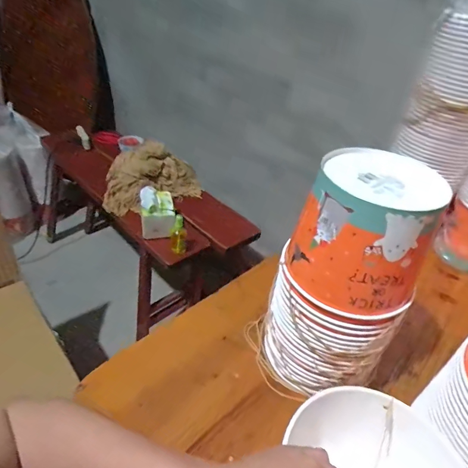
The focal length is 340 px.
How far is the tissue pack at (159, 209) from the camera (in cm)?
104.4
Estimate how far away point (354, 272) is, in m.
0.373
